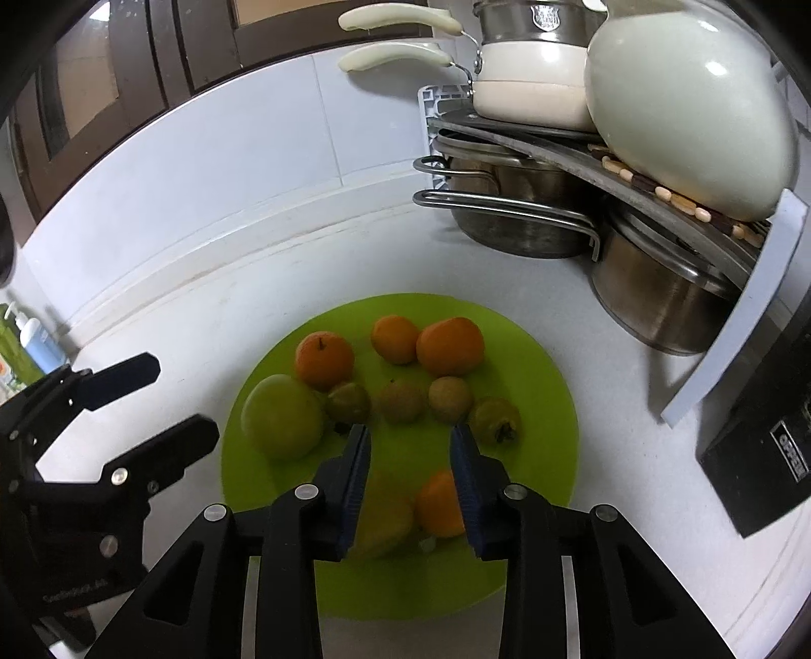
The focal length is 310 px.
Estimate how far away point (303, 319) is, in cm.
27.3
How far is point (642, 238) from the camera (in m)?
0.16
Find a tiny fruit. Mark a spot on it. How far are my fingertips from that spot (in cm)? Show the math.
Where the fingertips would meet: at (412, 434), depth ≈ 12.9 cm
Tiny fruit: at (325, 358), depth ≈ 18.8 cm
Forward = object depth - fingertip depth = 18.8 - 12.9 = 5.9 cm
Right of the fingertips ≈ -5.4 cm
Down from the fingertips ≈ -3.1 cm
Total distance = sqrt(forward^2 + right^2 + down^2) = sqrt(5.9^2 + (-5.4)^2 + (-3.1)^2) = 8.6 cm
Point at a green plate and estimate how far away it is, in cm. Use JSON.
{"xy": [406, 584], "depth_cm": 11.7}
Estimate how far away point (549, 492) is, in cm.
13.5
